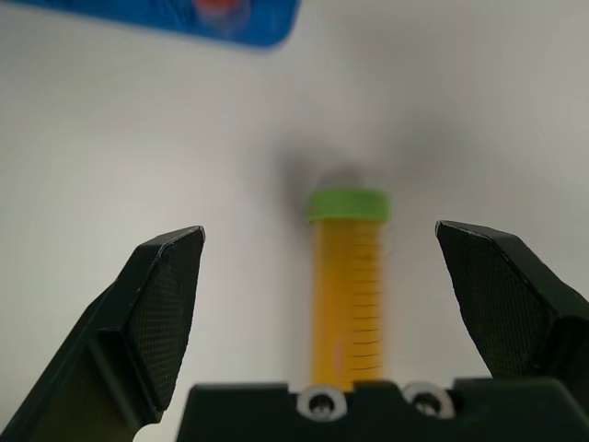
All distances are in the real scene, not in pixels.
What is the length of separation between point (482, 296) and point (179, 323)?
0.07 meters

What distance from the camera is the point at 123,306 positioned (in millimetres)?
63

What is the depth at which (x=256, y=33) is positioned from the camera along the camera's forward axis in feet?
0.57

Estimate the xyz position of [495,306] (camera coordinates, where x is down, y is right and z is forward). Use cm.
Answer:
(1.8, 4.3, 7.5)

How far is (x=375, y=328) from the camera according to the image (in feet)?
0.46

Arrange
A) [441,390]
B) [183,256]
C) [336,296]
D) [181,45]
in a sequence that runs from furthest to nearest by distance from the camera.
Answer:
[181,45]
[336,296]
[183,256]
[441,390]

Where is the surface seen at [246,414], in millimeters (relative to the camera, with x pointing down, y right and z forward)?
(27, -6, 51)

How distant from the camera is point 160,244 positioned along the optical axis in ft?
0.25

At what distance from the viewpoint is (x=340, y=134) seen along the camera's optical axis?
6.57 inches

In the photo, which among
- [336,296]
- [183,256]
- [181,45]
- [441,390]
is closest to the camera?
[441,390]

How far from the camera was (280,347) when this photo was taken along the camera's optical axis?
0.518 ft

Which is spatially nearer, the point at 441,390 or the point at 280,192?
the point at 441,390

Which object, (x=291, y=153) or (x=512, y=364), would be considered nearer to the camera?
(x=512, y=364)

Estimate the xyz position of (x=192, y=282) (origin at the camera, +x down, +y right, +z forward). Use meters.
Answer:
(0.015, -0.024, 0.091)

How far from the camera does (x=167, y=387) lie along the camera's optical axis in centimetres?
7.3

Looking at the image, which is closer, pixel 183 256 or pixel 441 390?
pixel 441 390

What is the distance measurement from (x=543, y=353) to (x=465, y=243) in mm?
31

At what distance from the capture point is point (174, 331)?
7.8cm

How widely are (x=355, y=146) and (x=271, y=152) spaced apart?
39 millimetres

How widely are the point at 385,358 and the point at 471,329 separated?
7.4 centimetres

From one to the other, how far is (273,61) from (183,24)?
48 millimetres

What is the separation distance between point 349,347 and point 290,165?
0.270ft

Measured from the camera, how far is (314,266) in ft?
0.53
